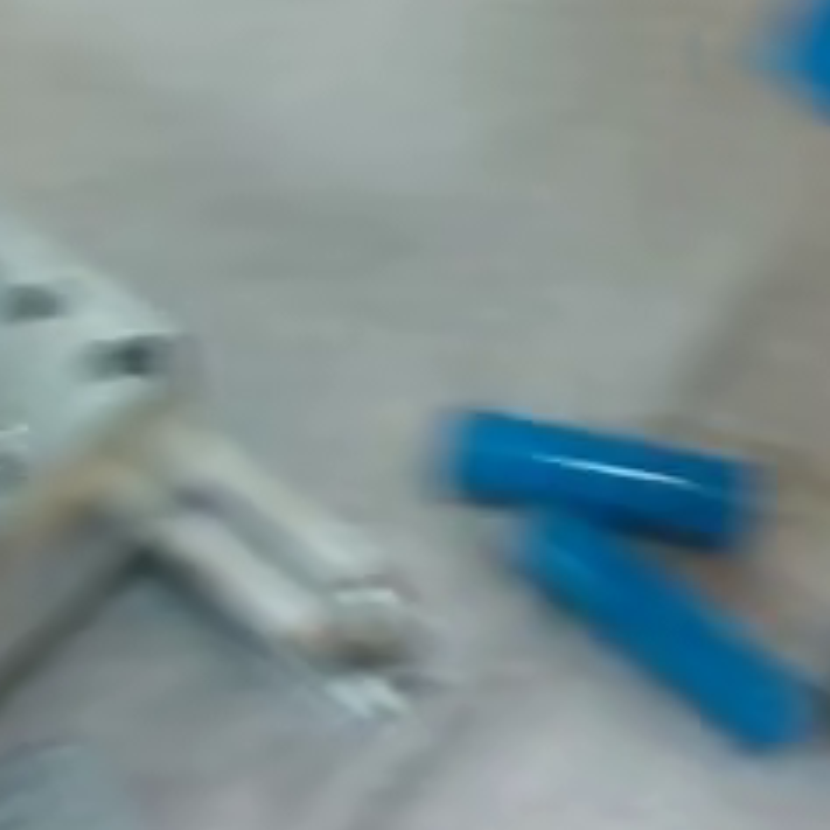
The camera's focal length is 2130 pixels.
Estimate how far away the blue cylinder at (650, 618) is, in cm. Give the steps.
Real size ≈ 6.8 cm
Edge pixels: (530, 529), (805, 734)
Size in pixels = sqrt((805 - 530)^2 + (734 - 529)^2) = 343 px
Depth = focal length * real size / size in pixels = 2130 * 6.8 / 343 = 42.2 cm
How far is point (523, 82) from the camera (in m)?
0.531
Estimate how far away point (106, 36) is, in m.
0.541
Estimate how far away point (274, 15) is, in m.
0.545
